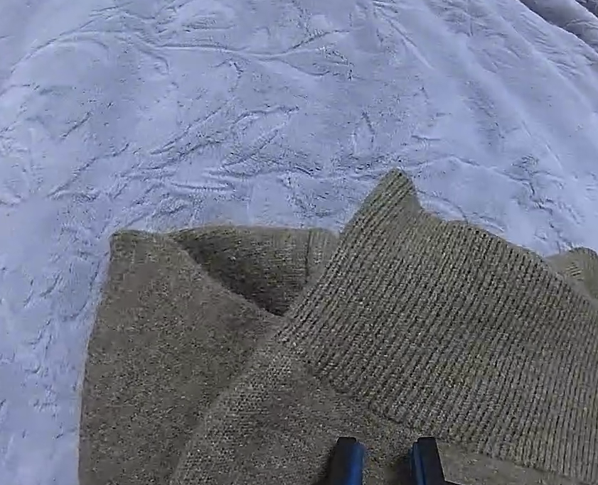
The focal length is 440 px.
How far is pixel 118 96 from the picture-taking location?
167 millimetres

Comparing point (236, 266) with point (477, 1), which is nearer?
point (236, 266)

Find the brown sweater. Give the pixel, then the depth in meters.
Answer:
(456, 422), 0.115 meters

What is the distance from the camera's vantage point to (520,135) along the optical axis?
0.204m

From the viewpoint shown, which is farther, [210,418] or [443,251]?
[443,251]

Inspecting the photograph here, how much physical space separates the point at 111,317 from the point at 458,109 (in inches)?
6.98

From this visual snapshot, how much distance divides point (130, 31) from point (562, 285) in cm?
21.9

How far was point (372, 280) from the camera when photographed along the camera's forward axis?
12.4 centimetres

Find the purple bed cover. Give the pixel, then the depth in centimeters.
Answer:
(171,103), 17.0 centimeters

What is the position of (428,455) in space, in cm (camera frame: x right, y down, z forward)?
(3.1, 5.2, 9.4)

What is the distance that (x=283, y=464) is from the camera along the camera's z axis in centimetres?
10.1

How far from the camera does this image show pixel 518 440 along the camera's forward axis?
115 millimetres

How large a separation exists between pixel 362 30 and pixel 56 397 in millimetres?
213

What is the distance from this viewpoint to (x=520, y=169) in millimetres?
193

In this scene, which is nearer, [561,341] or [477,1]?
[561,341]

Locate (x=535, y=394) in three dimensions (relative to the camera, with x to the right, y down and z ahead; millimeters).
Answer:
(77, 49, 122)

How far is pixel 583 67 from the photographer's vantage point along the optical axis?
0.883ft

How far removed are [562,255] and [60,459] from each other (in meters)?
0.205

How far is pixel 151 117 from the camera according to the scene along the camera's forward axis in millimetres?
166
